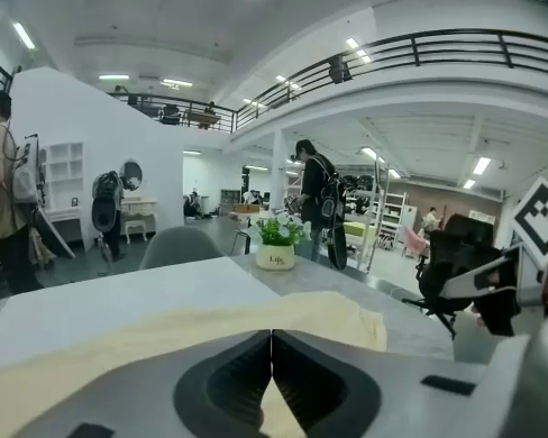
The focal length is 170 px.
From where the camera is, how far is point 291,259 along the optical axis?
52.7cm

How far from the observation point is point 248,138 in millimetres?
4619

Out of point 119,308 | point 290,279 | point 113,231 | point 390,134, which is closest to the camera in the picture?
point 119,308

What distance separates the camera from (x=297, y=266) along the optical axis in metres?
0.558

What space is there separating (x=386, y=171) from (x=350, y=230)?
1.454m

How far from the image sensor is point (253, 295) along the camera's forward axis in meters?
0.370

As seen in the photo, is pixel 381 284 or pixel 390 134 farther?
pixel 390 134

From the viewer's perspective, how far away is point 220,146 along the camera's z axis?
17.484 feet

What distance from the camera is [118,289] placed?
1.010 ft

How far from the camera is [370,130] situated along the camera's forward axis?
304.0 centimetres

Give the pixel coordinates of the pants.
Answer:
(133, 332)

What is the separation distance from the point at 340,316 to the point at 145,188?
3.866 m

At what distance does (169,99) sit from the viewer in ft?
13.561

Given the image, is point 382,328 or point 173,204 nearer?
point 382,328

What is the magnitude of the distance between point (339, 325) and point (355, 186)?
2613 millimetres

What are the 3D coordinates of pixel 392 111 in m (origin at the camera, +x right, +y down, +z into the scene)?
(1.720, -1.628, 2.056)

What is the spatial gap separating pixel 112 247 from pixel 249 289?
274.2cm

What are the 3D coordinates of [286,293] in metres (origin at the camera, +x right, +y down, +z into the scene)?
(0.033, 0.184, 0.393)
